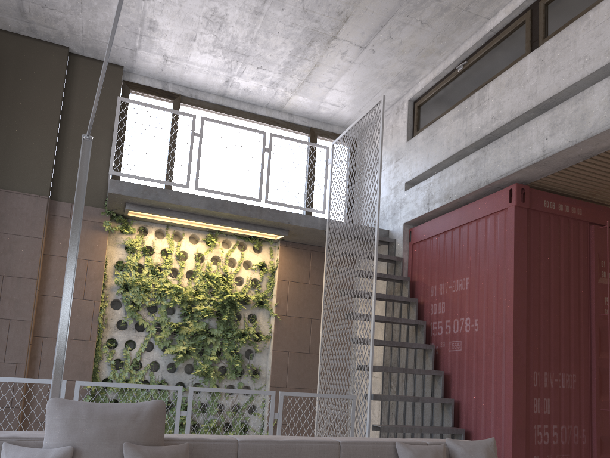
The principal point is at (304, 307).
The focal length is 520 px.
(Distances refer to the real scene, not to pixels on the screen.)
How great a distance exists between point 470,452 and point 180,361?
451 centimetres

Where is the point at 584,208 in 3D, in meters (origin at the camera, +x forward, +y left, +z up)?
(5.52, -2.95, 1.05)

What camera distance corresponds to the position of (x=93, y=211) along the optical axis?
6647 mm

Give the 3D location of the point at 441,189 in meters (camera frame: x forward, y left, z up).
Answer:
(6.19, -1.61, 1.40)

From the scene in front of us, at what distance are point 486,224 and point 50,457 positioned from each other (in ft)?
15.4

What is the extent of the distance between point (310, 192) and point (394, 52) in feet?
7.63

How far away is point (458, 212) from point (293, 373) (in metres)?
3.11

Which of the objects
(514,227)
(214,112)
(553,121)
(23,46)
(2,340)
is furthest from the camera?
(214,112)

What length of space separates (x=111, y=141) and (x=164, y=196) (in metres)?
1.41

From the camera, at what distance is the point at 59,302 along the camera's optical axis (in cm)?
639

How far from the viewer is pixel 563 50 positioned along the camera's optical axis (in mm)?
4660

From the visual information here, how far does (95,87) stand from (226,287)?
10.2 ft

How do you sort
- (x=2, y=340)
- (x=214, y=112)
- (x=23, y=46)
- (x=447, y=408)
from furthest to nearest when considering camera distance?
(x=214, y=112)
(x=23, y=46)
(x=2, y=340)
(x=447, y=408)

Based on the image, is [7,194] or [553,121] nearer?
[553,121]

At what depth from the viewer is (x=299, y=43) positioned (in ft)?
20.6

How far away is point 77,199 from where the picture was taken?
357cm

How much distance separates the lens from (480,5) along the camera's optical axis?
17.9 feet

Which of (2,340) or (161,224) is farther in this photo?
(161,224)

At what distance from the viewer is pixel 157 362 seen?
6.94m

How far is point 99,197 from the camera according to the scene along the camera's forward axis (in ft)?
22.0

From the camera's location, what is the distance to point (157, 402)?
2650 mm

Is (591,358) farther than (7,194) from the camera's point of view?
No

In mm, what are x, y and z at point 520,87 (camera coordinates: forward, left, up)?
(5120, -2110, 2152)
